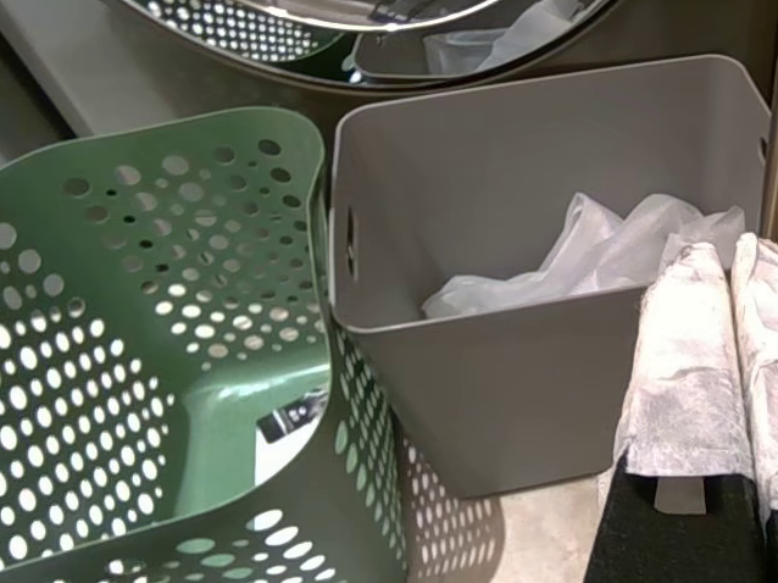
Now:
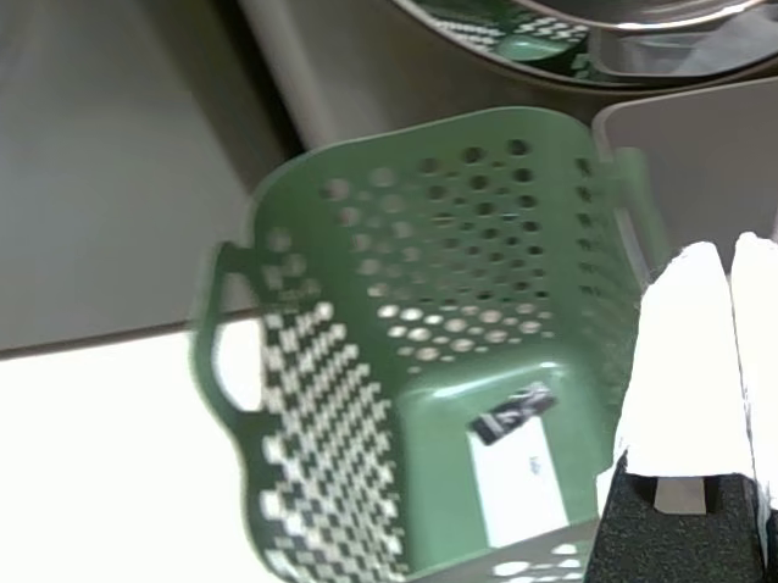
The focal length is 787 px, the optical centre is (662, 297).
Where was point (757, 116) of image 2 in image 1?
[521, 118]
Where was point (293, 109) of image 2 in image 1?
[61, 110]
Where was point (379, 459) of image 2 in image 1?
[140, 455]
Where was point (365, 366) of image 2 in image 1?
[135, 362]
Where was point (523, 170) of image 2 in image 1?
[279, 169]
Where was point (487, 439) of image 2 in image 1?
[271, 436]
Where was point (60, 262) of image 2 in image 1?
out of view
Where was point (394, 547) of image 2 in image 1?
hidden
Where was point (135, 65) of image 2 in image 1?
out of view
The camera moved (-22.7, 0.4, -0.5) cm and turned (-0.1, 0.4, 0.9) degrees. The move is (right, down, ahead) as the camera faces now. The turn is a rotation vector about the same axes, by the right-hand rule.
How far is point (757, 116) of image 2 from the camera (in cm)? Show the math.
In image 1: (521, 118)
Lens distortion: small
With the camera's turn undone = (521, 118) rotated by (0.1, -0.4, -0.9) degrees = (512, 119)
Parallax in x = 512 - 757 = -245 px
Pixels from centre = 512 - 662 = -150 px
Depth = (focal length * move right - pixels from centre * move ahead) / parallax = (787 * (-22.7) - (-150) * (-0.5)) / (-245) = (-17864.9 - 75) / (-245) = -17939.9 / (-245) = 73.2 cm
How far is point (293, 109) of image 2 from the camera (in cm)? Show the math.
In image 1: (61, 110)
Lens distortion: too large to triangulate
Estimated depth: about 72.6 cm
